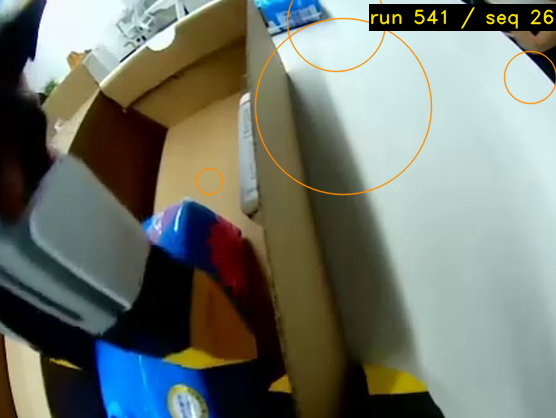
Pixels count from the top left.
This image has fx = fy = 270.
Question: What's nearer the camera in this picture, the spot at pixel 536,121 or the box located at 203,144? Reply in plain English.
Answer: Going with the spot at pixel 536,121.

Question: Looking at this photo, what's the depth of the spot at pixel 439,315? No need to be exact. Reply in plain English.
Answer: Roughly 4in from the viewpoint.

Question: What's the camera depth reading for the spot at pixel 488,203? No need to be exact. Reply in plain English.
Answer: Somewhere near 5in.

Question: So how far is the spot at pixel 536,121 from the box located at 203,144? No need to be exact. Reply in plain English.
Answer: Looks like 11in.

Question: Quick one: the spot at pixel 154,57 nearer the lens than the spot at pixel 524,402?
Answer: no

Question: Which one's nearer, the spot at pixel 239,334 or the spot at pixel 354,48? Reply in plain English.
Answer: The spot at pixel 239,334 is closer.

